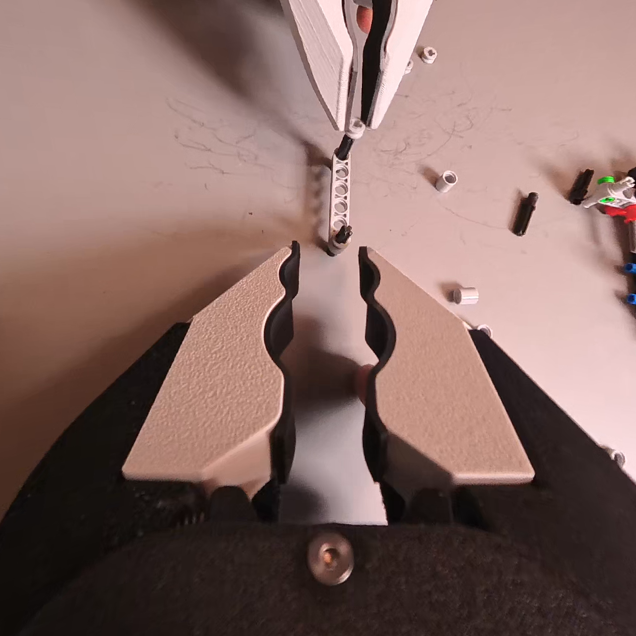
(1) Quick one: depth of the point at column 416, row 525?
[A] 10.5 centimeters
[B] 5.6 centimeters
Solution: B
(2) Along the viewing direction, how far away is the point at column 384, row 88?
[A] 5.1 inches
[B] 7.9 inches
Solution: A
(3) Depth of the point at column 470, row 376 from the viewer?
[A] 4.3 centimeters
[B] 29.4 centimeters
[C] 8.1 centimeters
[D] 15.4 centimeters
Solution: C
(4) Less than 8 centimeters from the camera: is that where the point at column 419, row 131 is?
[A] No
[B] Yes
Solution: A
